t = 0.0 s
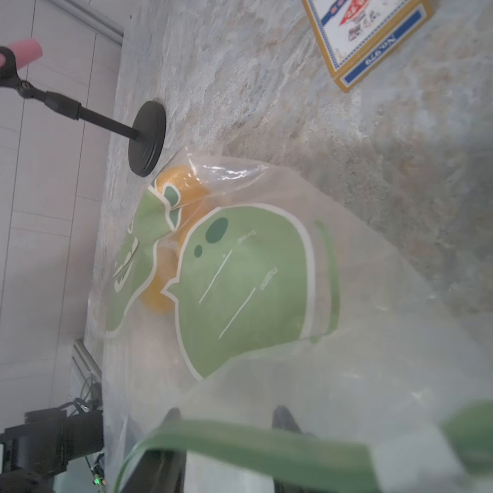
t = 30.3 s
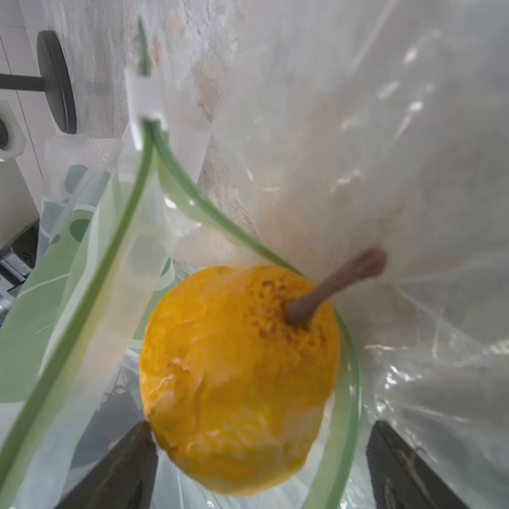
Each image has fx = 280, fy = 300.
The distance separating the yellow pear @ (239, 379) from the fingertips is 33 millimeters.
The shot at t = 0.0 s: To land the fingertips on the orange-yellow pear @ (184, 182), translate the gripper 56 millimeters to the left, 16 millimeters up and 282 millimeters forward.
